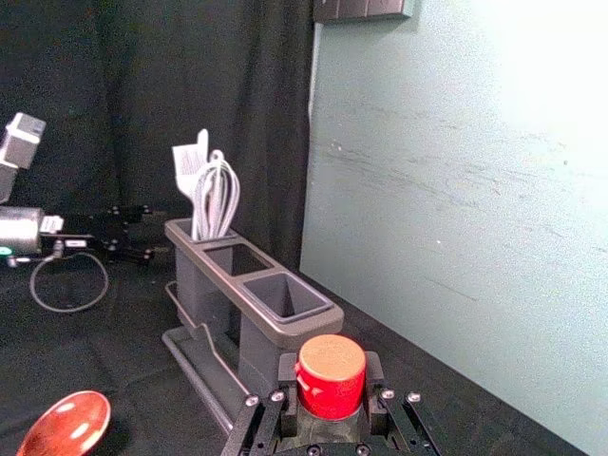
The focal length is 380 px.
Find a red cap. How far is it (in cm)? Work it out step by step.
Position in the image: (332, 377)
Edges: (331, 334), (331, 420)
Size in pixels = 420 - 334 = 86 px
Actual size ≈ 3.1 cm
Depth = focal length * actual size / size in pixels = 380 * 3.1 / 86 = 13.7 cm
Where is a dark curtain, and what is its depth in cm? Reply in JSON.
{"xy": [172, 85], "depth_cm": 87.0}
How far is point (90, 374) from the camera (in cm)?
40.8
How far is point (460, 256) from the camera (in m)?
0.760
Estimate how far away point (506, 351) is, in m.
0.717
